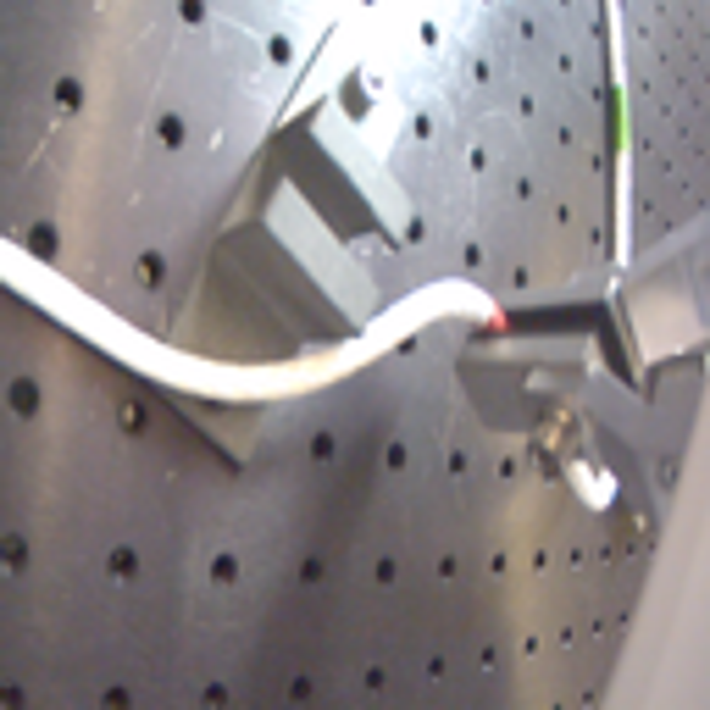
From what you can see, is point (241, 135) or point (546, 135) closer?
point (241, 135)

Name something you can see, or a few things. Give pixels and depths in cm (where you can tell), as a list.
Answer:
- fixture (302,235): 10.9 cm
- cable (252,379)

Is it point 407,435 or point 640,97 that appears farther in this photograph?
point 640,97

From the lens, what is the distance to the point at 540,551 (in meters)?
0.203

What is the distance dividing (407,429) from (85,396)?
0.087m

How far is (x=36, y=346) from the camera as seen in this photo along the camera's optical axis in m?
0.104

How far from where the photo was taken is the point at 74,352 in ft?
0.358

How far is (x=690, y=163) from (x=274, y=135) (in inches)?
10.54

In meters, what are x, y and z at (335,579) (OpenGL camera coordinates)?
(-0.006, -0.043, -0.148)

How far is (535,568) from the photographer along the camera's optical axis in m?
0.205

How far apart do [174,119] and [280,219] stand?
3.8 cm

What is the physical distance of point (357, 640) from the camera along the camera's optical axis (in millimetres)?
152

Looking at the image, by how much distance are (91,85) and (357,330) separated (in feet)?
0.227

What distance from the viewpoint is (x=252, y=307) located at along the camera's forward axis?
130 mm

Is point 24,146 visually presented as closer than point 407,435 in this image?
Yes

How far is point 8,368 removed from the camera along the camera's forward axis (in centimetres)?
10.1

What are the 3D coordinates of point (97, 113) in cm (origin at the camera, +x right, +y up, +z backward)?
(-5.6, 3.9, -11.1)

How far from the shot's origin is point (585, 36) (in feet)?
0.728
